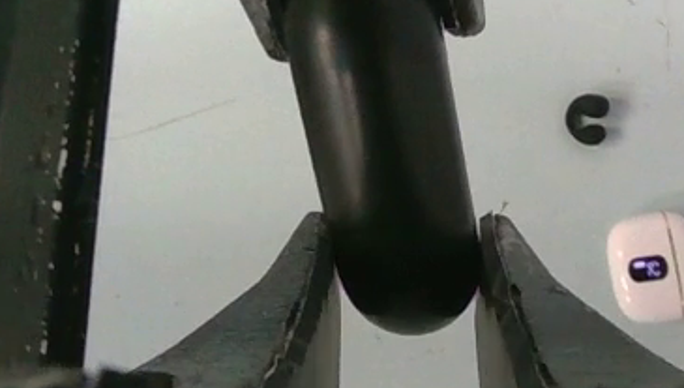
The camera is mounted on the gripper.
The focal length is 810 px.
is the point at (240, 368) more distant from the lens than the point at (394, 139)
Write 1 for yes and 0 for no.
0
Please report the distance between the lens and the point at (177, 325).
44.9 centimetres
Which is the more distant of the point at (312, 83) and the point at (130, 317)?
The point at (130, 317)
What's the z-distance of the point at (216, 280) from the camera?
44.7 centimetres
